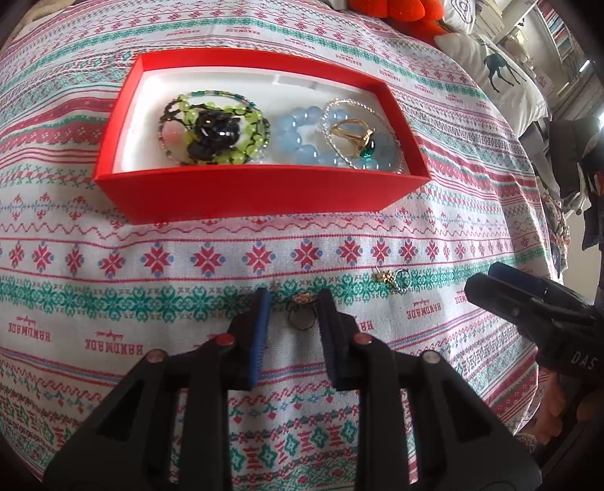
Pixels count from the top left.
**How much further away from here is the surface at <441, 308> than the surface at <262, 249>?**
3.1 cm

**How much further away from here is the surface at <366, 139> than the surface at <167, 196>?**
3.1 cm

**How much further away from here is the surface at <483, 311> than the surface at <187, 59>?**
7.9 cm

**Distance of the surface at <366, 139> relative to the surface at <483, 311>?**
22.1 cm

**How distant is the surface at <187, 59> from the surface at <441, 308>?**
25.9 cm

